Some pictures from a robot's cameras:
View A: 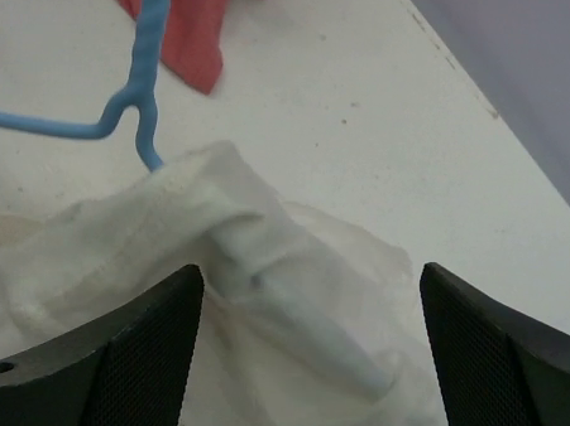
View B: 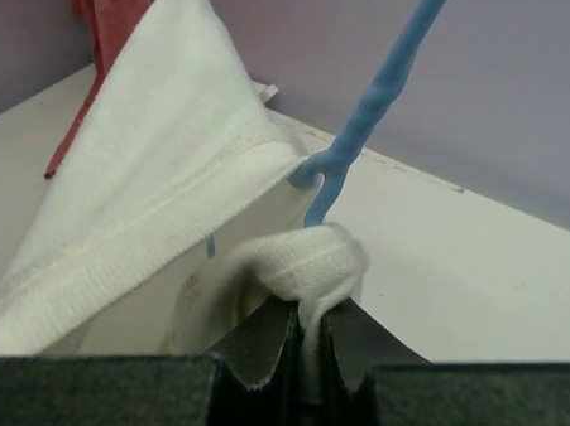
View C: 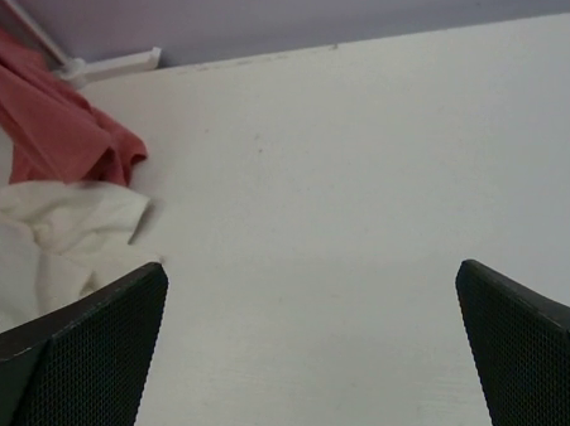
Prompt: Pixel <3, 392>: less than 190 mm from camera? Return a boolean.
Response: True

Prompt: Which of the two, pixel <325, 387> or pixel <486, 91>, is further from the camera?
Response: Pixel <486, 91>

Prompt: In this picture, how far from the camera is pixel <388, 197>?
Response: 596 mm

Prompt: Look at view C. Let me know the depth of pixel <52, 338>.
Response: 93 mm

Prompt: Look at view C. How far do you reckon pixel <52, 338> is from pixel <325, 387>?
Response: 445 mm

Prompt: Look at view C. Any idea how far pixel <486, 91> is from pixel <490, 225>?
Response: 206 mm

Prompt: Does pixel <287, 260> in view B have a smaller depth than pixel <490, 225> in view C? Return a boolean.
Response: True

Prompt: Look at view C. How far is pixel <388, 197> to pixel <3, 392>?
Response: 547 mm

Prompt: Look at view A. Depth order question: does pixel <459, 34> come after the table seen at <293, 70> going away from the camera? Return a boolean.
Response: True

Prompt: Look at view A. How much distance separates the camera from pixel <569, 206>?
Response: 613 mm

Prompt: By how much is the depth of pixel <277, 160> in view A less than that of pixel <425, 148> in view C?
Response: 125 mm

